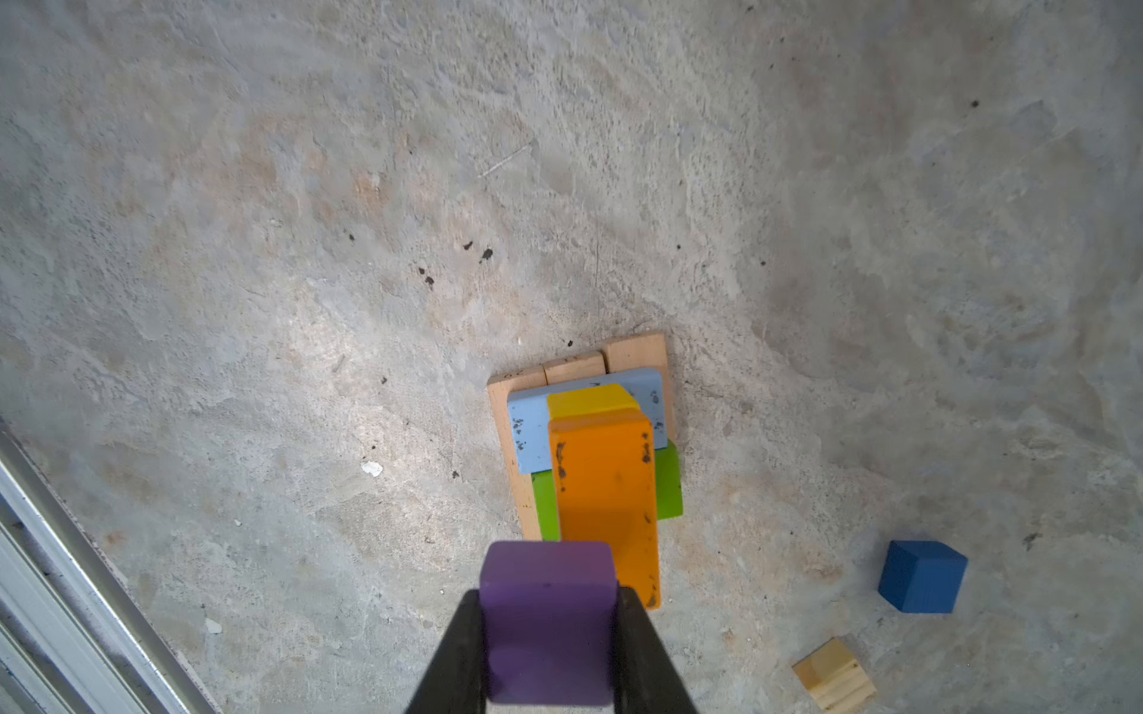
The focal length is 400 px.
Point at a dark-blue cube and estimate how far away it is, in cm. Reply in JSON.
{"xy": [923, 573], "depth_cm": 20.1}
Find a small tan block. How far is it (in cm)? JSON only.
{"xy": [585, 365], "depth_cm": 16.6}
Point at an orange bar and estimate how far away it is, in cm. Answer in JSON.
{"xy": [600, 444], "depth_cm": 11.1}
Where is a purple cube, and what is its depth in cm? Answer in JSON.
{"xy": [549, 586], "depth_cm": 8.4}
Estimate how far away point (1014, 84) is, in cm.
16.9
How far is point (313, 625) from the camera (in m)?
0.20
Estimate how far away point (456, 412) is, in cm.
18.1
